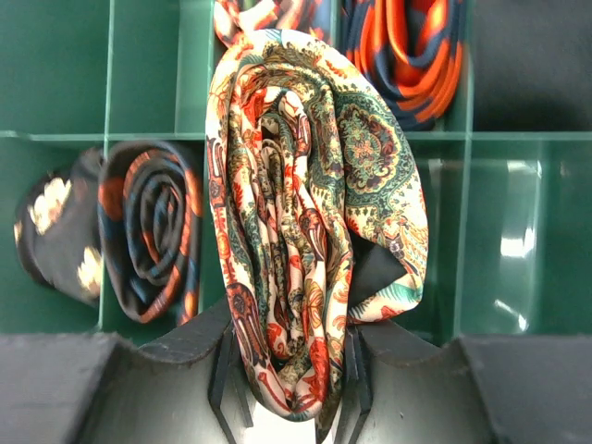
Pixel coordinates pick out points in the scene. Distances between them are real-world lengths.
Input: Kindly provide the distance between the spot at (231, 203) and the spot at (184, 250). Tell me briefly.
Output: Close to 3.8 inches.
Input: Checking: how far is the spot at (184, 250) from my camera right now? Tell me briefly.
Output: Around 7.1 inches.
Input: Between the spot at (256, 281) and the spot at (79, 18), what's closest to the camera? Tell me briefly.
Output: Pretty sure it's the spot at (256, 281).
